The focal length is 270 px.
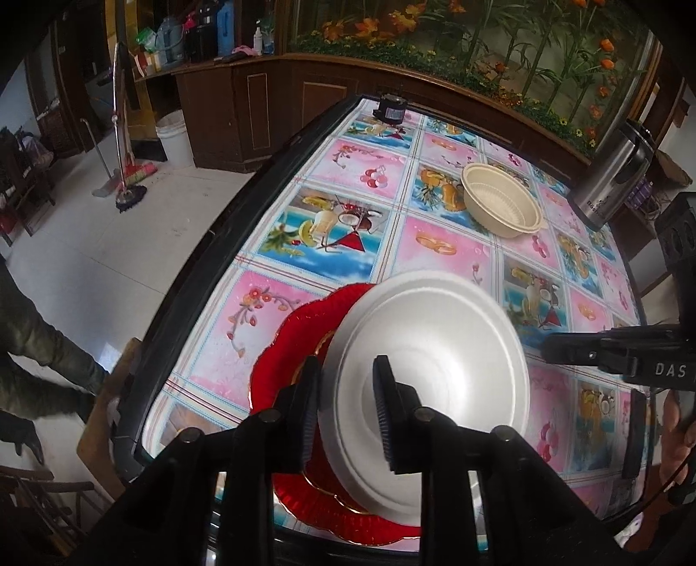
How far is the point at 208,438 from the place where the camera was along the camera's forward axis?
71 millimetres

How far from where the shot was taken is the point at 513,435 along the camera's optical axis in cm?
6.5

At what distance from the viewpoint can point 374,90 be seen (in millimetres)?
1013

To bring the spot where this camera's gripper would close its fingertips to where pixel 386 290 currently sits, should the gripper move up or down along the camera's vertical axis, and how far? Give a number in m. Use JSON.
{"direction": "up", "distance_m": 0.036}

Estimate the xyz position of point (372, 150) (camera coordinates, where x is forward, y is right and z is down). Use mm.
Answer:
(412, 42, -245)

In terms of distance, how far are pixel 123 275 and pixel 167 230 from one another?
1.142ft

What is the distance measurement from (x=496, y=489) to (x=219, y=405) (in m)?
0.215

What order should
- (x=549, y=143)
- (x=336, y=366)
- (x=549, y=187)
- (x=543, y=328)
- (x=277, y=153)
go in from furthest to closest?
(x=549, y=143), (x=549, y=187), (x=277, y=153), (x=543, y=328), (x=336, y=366)

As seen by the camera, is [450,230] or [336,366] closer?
[336,366]

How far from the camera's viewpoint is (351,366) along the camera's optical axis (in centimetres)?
14.6

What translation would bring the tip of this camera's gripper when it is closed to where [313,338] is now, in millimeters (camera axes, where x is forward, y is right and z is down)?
(75, -26, 0)

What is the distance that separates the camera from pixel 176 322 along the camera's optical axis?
8.94 inches

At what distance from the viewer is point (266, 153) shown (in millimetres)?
1437

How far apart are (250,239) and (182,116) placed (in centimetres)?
172.4

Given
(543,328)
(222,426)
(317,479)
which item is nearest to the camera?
(317,479)

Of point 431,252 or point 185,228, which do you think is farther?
point 185,228

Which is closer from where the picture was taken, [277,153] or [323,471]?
[323,471]

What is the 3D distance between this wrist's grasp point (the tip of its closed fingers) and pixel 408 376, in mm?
59

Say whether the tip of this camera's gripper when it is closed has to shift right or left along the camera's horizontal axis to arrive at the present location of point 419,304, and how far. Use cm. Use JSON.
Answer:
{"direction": "right", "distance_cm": 4.7}

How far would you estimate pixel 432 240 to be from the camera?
1.054ft

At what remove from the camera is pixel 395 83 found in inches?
37.51

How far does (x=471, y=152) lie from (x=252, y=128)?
1.279 metres

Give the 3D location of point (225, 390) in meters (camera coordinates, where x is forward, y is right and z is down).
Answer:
(0.205, -0.106, 0.085)

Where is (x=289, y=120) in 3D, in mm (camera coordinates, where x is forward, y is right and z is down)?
(1261, -329, -977)

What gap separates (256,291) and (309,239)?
0.286 ft

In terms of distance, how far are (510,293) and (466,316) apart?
176 millimetres

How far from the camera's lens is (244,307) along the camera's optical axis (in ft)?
0.811
